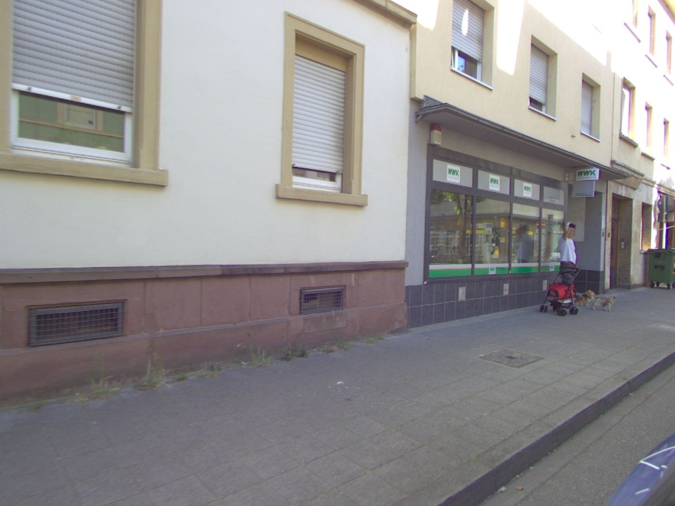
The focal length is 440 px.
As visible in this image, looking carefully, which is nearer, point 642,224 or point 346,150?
point 346,150

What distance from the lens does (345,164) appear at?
6070mm

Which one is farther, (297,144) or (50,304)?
(297,144)

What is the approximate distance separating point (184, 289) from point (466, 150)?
18.7 feet

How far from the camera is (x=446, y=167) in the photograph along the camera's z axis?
7575 millimetres

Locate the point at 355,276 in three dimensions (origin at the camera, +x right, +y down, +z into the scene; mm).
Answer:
(236, 314, 6002)

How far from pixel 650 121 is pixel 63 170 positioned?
19.4m

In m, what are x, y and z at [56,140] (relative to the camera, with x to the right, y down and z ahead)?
(-2.61, -1.01, 3.86)

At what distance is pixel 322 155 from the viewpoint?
5.78 meters

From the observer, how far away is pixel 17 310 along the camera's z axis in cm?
329

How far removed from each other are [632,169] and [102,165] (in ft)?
49.9

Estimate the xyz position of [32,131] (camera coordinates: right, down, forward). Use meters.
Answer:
(-2.87, -1.10, 3.90)

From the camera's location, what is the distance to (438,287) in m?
7.47

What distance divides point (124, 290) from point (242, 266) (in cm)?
125

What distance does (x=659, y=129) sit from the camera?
16.9 m

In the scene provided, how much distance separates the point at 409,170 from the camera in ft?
22.6

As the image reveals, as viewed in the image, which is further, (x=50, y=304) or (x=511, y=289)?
(x=511, y=289)

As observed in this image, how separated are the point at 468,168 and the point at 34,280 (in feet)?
22.6

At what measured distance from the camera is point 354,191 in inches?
236

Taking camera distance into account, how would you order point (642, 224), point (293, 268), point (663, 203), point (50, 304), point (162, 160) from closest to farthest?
point (50, 304) < point (162, 160) < point (293, 268) < point (642, 224) < point (663, 203)

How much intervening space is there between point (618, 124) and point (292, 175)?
1182 centimetres

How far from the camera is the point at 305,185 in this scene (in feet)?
18.7

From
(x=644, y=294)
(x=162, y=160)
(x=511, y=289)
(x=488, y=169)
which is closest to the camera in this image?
(x=162, y=160)
